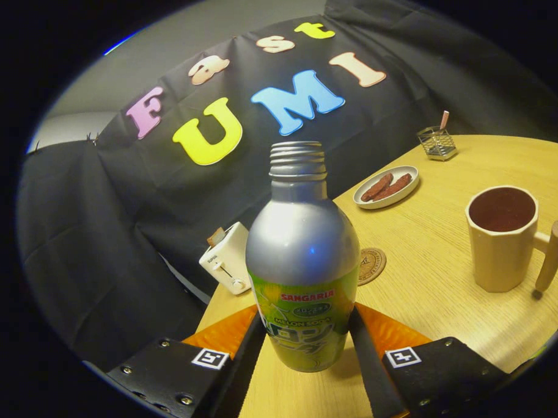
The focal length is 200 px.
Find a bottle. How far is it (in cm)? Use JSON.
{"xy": [302, 257], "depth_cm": 8.3}
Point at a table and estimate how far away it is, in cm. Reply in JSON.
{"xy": [449, 317], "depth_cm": 15.8}
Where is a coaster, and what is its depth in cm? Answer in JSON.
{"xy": [371, 265], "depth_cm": 31.2}
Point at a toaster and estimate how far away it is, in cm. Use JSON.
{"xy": [227, 259], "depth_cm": 43.5}
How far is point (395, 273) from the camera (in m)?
0.270
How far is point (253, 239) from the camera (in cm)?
9.4
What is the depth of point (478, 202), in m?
0.152
